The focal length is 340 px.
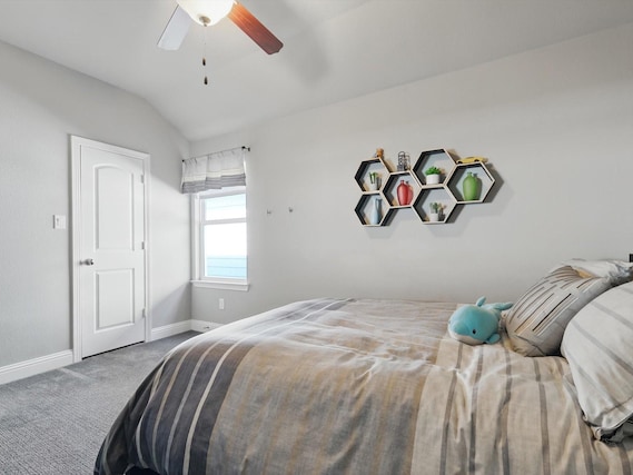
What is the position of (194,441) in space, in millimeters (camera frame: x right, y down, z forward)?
(-410, 682, 1123)

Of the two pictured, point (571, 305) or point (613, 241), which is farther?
point (613, 241)

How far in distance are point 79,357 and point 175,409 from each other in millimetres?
2551

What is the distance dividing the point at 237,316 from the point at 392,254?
194 cm

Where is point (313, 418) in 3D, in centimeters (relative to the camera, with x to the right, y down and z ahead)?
(-1, 55, 102)

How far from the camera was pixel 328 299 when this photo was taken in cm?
243

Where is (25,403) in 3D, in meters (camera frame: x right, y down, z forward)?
(-2.00, 1.14, 2.28)

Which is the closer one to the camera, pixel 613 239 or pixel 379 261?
pixel 613 239

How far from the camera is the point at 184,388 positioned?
4.08 feet

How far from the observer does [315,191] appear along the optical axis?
3.36 metres

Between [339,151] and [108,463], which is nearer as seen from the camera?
[108,463]

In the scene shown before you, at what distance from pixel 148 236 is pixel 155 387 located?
279 cm

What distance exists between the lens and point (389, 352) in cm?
129

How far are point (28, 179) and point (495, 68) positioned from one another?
12.7ft

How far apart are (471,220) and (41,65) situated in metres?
3.87

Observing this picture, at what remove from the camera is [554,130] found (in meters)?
2.39

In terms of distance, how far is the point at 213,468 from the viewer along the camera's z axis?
3.51 feet

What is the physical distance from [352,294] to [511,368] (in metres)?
2.11

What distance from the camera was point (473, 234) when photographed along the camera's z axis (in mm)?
2646

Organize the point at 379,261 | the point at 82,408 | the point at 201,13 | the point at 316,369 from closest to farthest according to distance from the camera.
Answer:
the point at 316,369, the point at 201,13, the point at 82,408, the point at 379,261

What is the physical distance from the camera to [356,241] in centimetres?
314

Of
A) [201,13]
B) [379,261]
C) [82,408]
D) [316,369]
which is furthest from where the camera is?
[379,261]

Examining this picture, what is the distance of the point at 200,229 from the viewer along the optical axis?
14.0 ft
